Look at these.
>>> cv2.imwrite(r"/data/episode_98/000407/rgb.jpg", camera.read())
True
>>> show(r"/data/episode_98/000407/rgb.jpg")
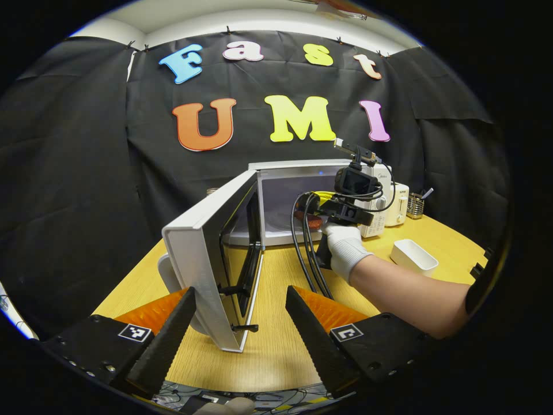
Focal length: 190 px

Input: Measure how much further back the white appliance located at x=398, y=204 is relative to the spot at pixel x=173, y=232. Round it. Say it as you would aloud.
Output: seventeen inches
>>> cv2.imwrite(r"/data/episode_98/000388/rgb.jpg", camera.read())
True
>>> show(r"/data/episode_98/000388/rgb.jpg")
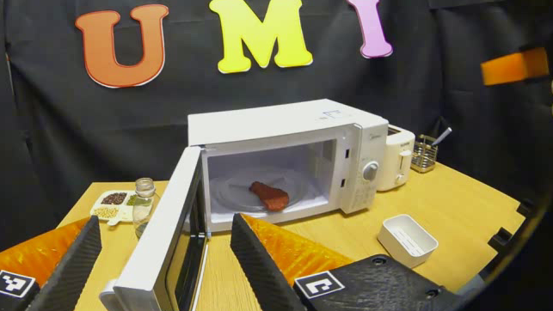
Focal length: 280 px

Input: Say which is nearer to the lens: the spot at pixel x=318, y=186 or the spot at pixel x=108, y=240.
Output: the spot at pixel x=108, y=240
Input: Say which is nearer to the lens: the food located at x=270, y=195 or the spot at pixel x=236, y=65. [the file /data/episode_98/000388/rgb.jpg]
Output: the food located at x=270, y=195
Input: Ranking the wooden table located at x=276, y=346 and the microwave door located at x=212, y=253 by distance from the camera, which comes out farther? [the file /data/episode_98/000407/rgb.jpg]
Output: the wooden table
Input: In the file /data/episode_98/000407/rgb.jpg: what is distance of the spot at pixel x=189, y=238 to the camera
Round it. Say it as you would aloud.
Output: four inches
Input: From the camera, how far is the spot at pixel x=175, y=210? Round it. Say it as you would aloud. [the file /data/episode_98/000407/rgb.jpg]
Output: thirty inches
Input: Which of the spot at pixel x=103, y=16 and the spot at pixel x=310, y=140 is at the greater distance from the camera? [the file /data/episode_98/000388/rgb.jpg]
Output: the spot at pixel x=103, y=16
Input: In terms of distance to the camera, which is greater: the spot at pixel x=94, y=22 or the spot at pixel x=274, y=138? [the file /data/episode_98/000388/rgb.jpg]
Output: the spot at pixel x=94, y=22
